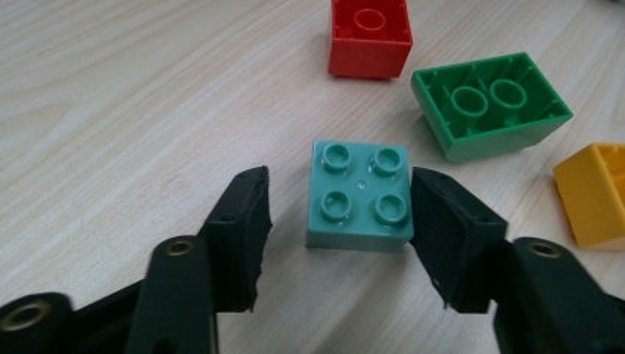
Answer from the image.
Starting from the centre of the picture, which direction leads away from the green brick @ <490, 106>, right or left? left
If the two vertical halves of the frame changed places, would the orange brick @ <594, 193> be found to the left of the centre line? yes
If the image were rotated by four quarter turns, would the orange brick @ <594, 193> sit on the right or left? right
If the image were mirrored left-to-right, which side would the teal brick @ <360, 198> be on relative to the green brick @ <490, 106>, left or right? right
